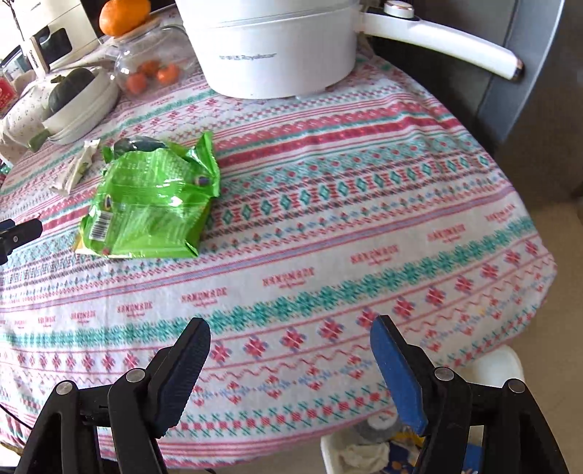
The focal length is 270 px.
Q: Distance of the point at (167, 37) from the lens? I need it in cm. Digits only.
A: 29
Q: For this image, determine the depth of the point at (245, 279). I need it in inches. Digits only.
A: 9
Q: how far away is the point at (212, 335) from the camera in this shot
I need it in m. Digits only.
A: 0.20
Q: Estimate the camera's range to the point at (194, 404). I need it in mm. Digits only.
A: 176
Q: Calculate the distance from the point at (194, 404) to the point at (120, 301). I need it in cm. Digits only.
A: 12
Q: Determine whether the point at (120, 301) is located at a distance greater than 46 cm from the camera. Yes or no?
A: no
